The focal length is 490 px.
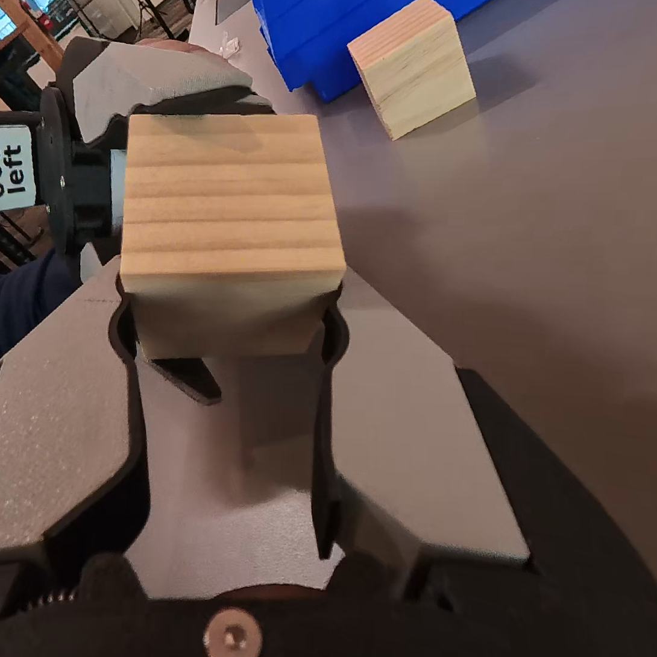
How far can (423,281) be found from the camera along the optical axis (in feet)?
0.748

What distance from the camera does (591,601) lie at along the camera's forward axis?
0.066m

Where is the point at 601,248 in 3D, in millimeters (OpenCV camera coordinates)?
(94, -30, 202)

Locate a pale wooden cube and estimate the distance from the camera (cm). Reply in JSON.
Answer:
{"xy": [232, 222], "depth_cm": 11.1}

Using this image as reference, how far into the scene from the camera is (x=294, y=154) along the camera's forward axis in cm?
12.5

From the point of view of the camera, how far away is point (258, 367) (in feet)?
0.780

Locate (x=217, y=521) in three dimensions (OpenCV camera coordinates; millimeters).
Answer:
(-48, 77, 192)

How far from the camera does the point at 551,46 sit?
0.976 feet

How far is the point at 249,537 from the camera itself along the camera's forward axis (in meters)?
0.184

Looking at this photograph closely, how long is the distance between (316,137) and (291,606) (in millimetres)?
111

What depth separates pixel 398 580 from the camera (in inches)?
2.80

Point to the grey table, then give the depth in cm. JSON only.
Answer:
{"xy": [592, 291], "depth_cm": 19.2}

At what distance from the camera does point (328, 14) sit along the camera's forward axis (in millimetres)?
336
